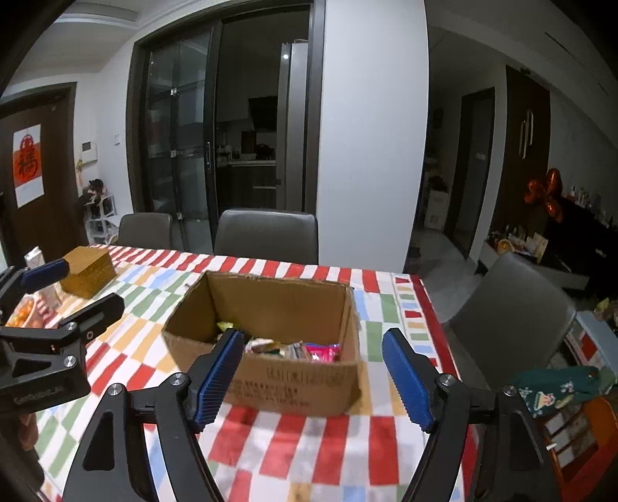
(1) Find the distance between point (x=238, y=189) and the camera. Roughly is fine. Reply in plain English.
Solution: Its depth is about 3.4 m.
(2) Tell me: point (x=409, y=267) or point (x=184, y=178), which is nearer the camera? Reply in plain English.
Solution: Point (x=184, y=178) is nearer the lens.
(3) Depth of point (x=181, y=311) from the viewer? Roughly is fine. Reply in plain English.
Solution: About 0.3 m.
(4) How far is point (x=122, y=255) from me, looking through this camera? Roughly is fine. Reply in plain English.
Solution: About 0.7 m from the camera.
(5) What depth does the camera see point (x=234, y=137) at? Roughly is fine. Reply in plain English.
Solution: Somewhere near 3.2 m.
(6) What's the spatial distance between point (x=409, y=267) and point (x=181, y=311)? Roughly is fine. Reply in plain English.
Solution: They're about 2.2 m apart.
